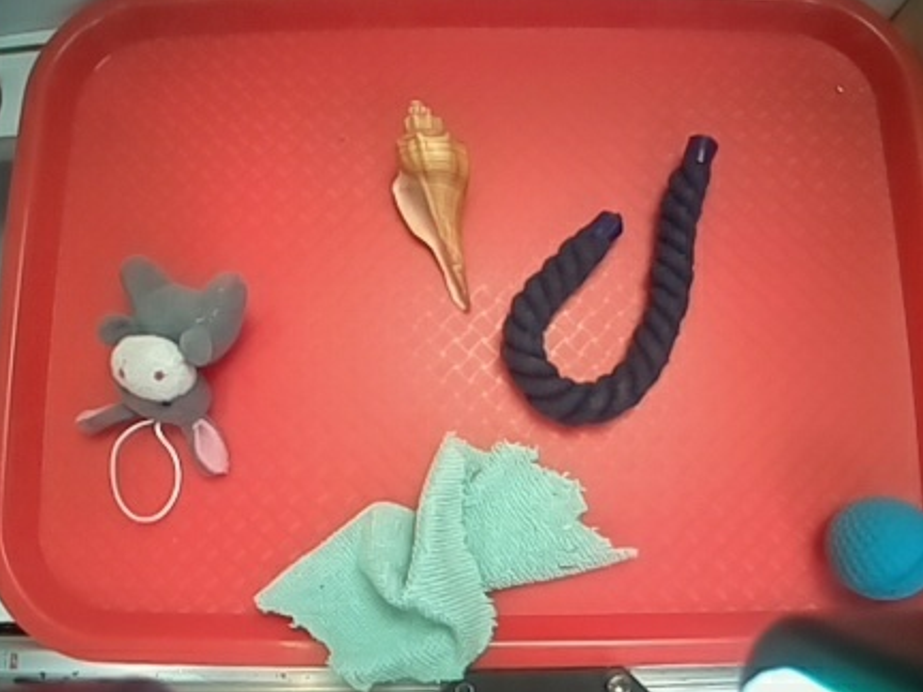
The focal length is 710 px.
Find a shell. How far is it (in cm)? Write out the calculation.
Pixel: (430, 199)
Endpoints: (398, 206), (462, 206)
Apparent size = 462 - 398 = 64 px
Actual size ~ 2.8 cm
Distance = focal length * actual size / apparent size = 710 * 2.8 / 64 = 31.1 cm
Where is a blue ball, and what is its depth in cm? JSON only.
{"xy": [881, 547], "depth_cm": 26.9}
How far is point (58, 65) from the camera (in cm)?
30.1
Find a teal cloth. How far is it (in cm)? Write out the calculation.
Pixel: (430, 567)
Endpoints: (332, 666), (563, 476)
Apparent size = sqrt((563 - 332)**2 + (666 - 476)**2) = 299 px
Actual size ~ 11.7 cm
Distance = focal length * actual size / apparent size = 710 * 11.7 / 299 = 27.8 cm
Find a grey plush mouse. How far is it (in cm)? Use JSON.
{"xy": [165, 340], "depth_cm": 27.4}
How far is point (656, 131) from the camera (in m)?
0.309
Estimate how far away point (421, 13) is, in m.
0.309
